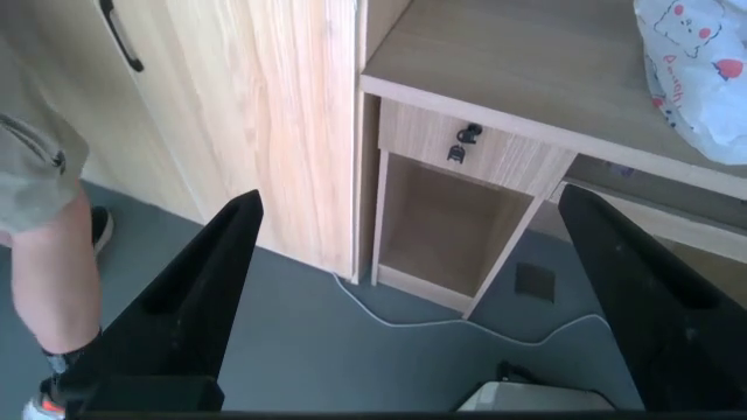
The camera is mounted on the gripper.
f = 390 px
In the real world, how long is the locked drawer near (475, 151)? Report lengths in cm. Round it. 27
